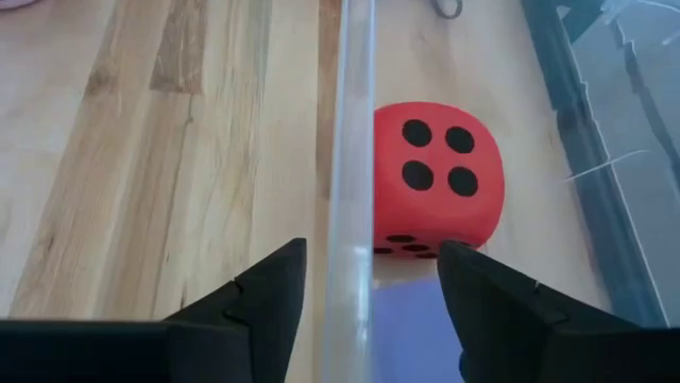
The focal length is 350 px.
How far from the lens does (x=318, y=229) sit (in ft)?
0.809

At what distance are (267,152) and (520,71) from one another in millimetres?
261

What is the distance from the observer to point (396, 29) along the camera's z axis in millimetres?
336

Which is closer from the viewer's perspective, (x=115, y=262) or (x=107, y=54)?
(x=115, y=262)

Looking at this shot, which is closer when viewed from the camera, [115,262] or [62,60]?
[115,262]

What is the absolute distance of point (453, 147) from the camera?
18.7 centimetres

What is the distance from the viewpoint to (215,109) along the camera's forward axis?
0.270 metres

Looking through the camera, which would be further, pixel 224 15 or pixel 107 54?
pixel 224 15

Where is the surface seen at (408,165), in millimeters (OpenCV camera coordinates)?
(35, -14, 180)

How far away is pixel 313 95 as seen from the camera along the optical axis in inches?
11.43

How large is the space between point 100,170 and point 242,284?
0.728 ft

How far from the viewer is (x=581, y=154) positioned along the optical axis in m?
0.309

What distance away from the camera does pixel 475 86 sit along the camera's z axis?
324mm

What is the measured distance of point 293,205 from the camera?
251mm

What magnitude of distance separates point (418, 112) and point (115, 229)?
205mm

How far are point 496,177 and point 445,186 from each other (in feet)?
0.100

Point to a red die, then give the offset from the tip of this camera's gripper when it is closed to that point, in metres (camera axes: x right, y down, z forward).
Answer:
(436, 175), offset (0.039, -0.028, 0.071)

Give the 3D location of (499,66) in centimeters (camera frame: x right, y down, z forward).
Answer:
(15.6, -12.4, 33.9)
